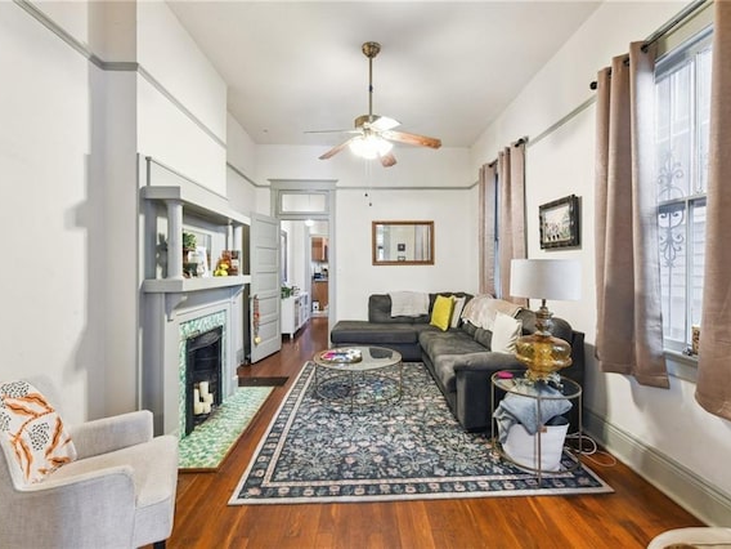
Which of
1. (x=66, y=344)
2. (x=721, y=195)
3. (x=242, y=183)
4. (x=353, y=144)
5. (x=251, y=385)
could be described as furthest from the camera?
(x=242, y=183)

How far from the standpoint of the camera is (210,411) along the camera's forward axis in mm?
3076

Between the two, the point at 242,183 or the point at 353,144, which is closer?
the point at 353,144

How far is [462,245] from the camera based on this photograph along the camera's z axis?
5.73 meters

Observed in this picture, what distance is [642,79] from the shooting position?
209 centimetres

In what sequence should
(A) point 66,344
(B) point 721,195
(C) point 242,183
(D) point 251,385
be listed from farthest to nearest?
(C) point 242,183, (D) point 251,385, (A) point 66,344, (B) point 721,195

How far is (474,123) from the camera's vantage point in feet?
15.4

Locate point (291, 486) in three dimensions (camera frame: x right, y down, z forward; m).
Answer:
(-0.44, 1.27, 2.08)

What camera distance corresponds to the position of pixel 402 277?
18.8 feet

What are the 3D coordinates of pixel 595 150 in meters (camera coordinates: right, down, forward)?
(1.70, -0.92, 2.52)

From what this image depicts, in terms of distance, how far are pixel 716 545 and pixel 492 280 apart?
3561 mm

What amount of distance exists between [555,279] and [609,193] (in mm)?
690

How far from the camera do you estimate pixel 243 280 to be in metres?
3.44

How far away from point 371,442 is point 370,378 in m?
1.48

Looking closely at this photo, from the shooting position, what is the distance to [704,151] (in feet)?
6.13

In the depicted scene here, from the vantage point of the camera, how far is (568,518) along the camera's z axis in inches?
70.7

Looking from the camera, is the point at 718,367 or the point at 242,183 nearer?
the point at 718,367

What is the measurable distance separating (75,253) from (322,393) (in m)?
2.38

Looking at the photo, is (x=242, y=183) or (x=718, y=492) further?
(x=242, y=183)

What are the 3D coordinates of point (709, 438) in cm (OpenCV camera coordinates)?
(177, 84, 174)

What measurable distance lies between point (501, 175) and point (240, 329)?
4.01 metres

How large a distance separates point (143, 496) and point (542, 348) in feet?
7.39

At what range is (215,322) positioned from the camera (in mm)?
3207
